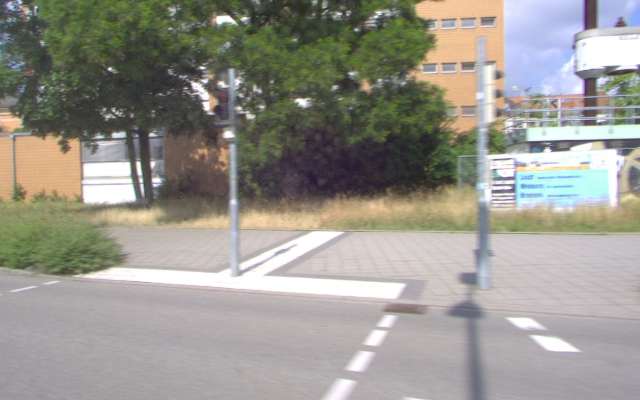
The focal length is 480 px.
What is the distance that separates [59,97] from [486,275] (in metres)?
17.3

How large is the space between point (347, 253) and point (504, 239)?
387 centimetres

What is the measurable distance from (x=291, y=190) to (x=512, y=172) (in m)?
9.01

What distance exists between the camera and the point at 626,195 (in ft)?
51.1

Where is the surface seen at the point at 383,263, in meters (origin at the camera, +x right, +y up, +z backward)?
(1.17, -1.15, -9.25)

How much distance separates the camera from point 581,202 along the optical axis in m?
13.1

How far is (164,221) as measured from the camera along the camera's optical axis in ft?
54.0

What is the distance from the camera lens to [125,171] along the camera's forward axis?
3090cm

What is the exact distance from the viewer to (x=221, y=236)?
13.3 metres

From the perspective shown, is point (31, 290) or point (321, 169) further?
point (321, 169)

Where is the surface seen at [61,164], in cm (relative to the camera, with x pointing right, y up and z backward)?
(-1734, 226, -3091)

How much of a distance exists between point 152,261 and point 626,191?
14.1 meters

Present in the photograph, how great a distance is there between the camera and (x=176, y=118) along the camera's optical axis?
14.6 metres

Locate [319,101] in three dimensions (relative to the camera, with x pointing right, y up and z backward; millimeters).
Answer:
(-43, 2937, -14988)

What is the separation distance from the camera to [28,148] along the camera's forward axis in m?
31.0

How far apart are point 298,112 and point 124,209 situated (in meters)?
9.97

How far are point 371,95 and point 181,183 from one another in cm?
1710

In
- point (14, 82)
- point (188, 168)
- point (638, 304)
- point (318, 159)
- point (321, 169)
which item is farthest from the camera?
point (188, 168)

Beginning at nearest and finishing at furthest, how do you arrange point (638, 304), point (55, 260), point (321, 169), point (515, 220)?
point (638, 304)
point (55, 260)
point (515, 220)
point (321, 169)

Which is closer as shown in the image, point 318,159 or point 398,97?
point 398,97

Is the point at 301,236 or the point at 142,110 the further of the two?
the point at 142,110

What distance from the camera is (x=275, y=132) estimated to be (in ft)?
50.2

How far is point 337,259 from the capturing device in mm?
9646
